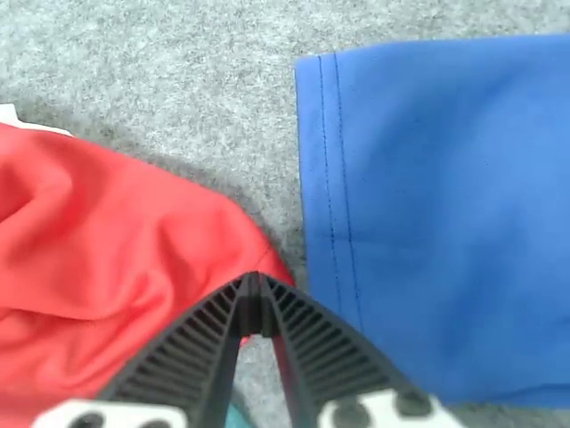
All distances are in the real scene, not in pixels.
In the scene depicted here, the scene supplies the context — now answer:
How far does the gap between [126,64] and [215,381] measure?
17.6cm

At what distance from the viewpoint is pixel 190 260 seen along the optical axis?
15.6 cm

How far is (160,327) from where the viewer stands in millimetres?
149

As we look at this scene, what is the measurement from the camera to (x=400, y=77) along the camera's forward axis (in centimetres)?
16.8

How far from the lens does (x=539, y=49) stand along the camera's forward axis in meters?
0.169

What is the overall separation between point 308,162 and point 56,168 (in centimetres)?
9.7

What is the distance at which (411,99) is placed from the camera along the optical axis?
0.167 metres

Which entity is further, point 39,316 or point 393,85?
point 393,85

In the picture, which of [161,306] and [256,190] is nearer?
[161,306]

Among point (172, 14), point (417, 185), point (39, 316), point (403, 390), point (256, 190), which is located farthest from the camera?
point (172, 14)

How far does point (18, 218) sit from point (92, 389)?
0.064 metres

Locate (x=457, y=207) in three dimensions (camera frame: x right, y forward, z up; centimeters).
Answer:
(6.9, 15.9, 0.3)

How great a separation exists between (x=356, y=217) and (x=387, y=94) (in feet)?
0.174

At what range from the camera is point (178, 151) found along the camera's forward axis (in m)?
0.192

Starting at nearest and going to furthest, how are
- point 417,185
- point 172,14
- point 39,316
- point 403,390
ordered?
point 403,390 < point 39,316 < point 417,185 < point 172,14

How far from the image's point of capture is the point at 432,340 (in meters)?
0.148

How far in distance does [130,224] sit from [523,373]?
153mm

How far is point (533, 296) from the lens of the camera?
0.148 meters

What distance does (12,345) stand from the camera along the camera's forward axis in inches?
5.16

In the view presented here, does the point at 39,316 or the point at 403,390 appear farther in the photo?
the point at 39,316

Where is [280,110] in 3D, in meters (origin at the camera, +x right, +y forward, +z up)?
(-0.002, 0.190, 0.050)

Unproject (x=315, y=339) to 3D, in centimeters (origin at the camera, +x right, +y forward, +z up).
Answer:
(0.8, 9.7, -3.0)
